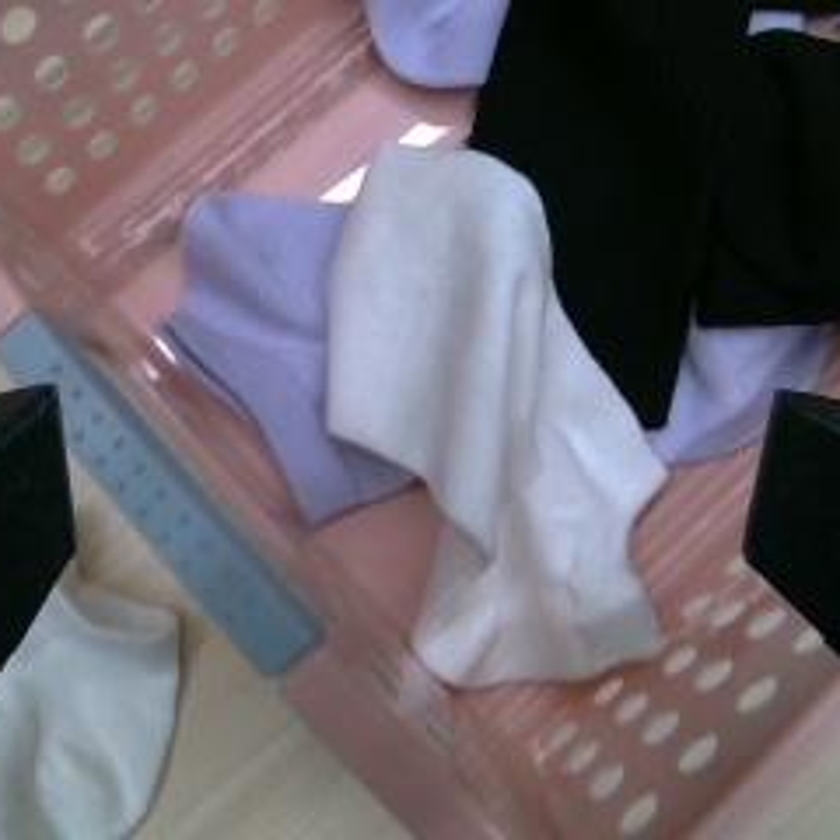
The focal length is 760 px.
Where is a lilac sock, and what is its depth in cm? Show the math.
Pixel: (246, 323)
Edges: (237, 196), (317, 518)
Size in pixels = √((317 - 237)² + (518 - 196)²) = 332 px
True size ≈ 9.4 cm
Depth = focal length · true size / size in pixels = 760 · 9.4 / 332 = 21.5 cm
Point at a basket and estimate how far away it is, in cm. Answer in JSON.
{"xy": [43, 117], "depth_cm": 18.6}
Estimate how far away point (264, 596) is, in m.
0.128
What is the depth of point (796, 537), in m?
0.090
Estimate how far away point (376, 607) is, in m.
0.203
